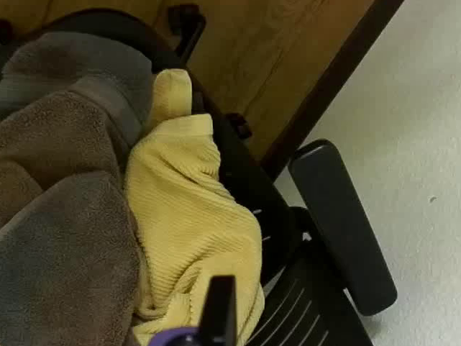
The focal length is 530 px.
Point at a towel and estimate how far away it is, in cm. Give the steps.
Position in the image: (198, 230)
Edges: (133, 212), (242, 206)
Size in pixels = sqrt((242 - 133)^2 + (212 - 206)^2) = 109 px
Real size: about 13.6 cm
Depth = focal length * real size / size in pixels = 530 * 13.6 / 109 = 66.1 cm
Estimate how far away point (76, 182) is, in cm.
60.1
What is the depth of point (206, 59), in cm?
120.9
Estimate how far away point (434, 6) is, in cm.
111.1
